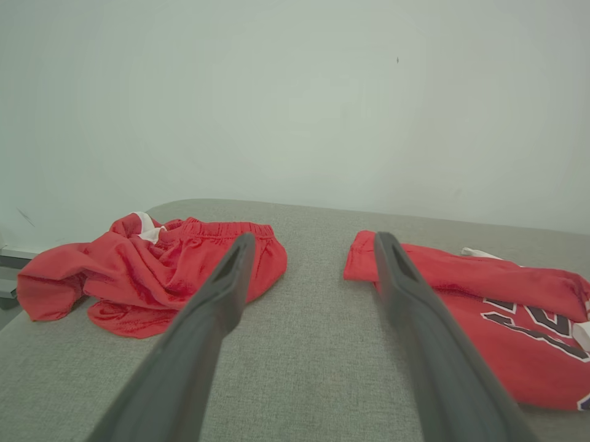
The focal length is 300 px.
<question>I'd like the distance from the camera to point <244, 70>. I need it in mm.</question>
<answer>583 mm</answer>
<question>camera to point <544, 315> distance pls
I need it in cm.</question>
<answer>25.5 cm</answer>
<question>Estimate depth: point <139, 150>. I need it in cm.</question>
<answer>66.9 cm</answer>
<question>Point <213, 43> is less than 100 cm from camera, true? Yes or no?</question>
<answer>yes</answer>
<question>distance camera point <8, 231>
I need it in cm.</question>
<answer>80.3 cm</answer>
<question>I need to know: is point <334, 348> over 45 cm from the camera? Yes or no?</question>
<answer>no</answer>
